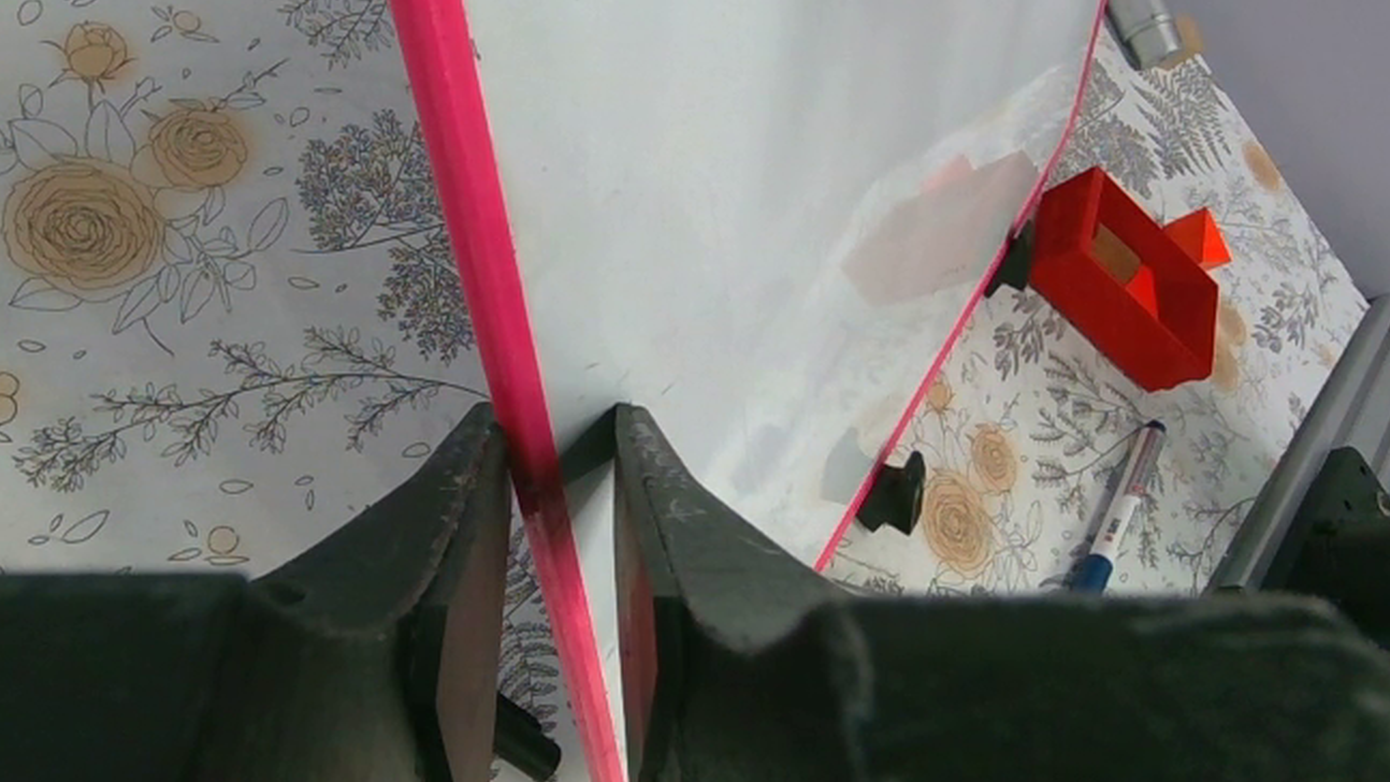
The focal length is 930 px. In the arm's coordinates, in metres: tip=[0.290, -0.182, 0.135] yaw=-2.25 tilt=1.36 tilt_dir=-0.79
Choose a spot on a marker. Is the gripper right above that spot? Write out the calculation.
Marker: pixel (1113, 525)
Spot straight below the gripper: (558, 427)
Error right in the image ~ 0.338 m
Error up in the image ~ 0.046 m (measured parallel to the ground, though from here the point appears below the landing spot)
Image right, in the arm's axes = (cos(yaw), sin(yaw)) = (cos(-2.25), sin(-2.25)) = (-0.628, -0.778)
Image up, in the arm's axes = (-sin(yaw), cos(yaw)) = (0.778, -0.628)
Move = error right * image right + error up * image up = 0.338 * (-0.628, -0.778) + 0.046 * (0.778, -0.628) = (-0.176, -0.292) m
New position = tip + move = (0.290, -0.182) + (-0.176, -0.292) = (0.114, -0.474) m
Distance to move = sqrt((-0.176)**2 + (-0.292)**2) = 0.341 m
Lined up (within 0.02 m)? 0.341 >= 0.02, so no
